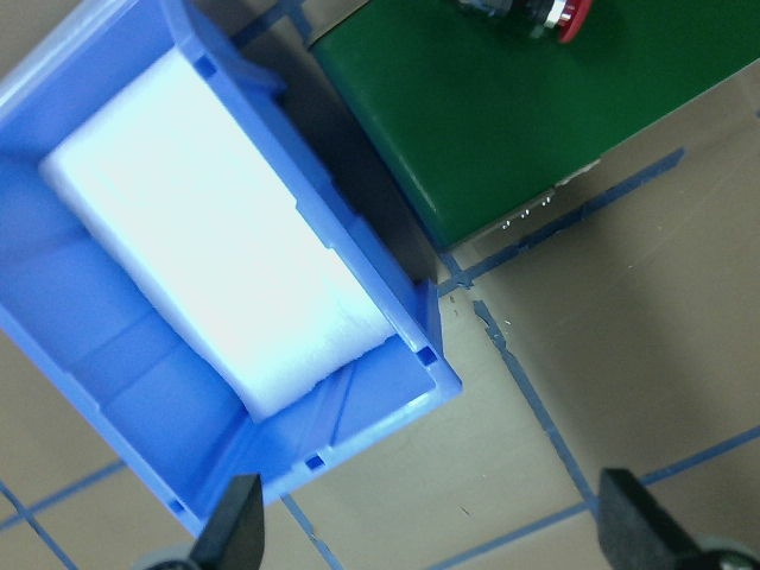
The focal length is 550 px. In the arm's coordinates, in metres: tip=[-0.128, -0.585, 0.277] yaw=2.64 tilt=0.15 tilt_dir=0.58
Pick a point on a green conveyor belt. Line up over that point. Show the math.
Green conveyor belt: at (481, 113)
Where the gripper would land: (426, 274)
Offset right in the image ≈ 0.033 m
Offset up in the image ≈ 0.114 m
Image right, in the arm's axes = (cos(yaw), sin(yaw)) = (cos(2.64), sin(2.64)) = (-0.877, 0.481)
Image up, in the arm's axes = (-sin(yaw), cos(yaw)) = (-0.481, -0.877)
Move = offset right × image right + offset up × image up = 0.033 × (-0.877, 0.481) + 0.114 × (-0.481, -0.877) = (-0.084, -0.084) m
New position = tip + move = (-0.128, -0.585) + (-0.084, -0.084) = (-0.212, -0.669) m
Distance to move = √((-0.084)² + (-0.084)²) = 0.119 m
Lined up to begin with (within 0.02 m)? 0.119 ≥ 0.02, so no
